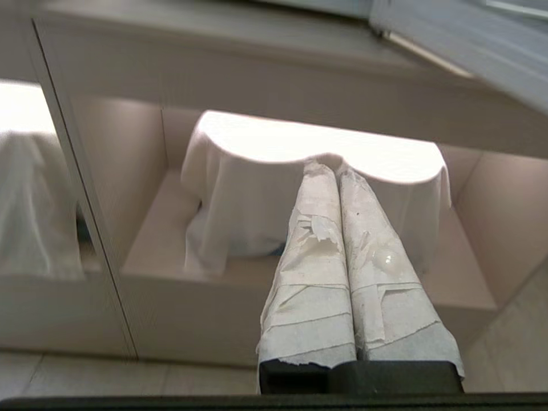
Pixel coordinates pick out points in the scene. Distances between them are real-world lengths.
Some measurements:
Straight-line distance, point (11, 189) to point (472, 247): 103.3 centimetres.
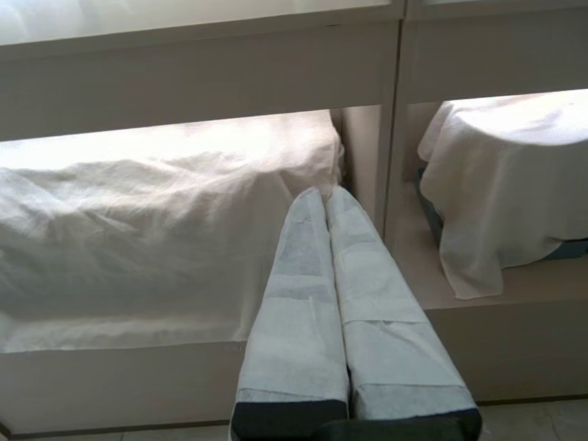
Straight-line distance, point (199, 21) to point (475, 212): 55.4 centimetres.
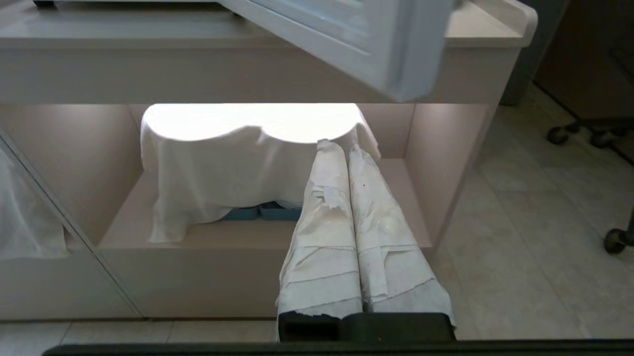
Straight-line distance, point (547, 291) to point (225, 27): 133.6 centimetres.
